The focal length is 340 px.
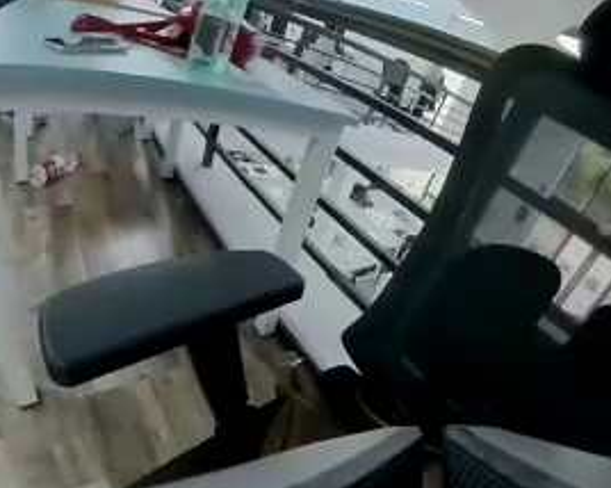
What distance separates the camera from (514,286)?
0.35 m

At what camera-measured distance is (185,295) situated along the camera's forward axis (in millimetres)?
303

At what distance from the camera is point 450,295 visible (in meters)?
0.40

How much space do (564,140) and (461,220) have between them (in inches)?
6.55

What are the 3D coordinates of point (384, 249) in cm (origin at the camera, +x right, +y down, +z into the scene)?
(21.1, 1.6, 92.9)

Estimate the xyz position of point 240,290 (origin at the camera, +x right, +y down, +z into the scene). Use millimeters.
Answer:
(-60, 42, 330)

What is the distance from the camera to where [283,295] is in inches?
13.97

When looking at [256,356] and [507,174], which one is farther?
[256,356]

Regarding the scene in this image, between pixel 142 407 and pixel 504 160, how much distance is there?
38.38 inches

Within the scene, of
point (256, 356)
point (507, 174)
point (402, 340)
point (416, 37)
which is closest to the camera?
point (507, 174)

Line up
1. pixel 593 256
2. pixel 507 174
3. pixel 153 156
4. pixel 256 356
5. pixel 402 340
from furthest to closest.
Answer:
pixel 153 156
pixel 256 356
pixel 402 340
pixel 507 174
pixel 593 256

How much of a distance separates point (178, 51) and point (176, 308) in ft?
2.21

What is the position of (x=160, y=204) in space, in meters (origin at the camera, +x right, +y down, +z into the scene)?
(-0.667, -0.179, 1.640)

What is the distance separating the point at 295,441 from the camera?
371 mm

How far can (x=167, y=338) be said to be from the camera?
10.72 inches

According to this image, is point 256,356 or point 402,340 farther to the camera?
point 256,356

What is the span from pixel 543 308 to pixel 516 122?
24.1 centimetres

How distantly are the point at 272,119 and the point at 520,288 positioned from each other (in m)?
0.55

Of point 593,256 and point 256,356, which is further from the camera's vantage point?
point 256,356

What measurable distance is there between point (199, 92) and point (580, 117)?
58.4cm

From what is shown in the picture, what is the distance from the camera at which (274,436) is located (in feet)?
1.24

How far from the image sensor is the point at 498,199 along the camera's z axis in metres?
0.37

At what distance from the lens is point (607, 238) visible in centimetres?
29.0
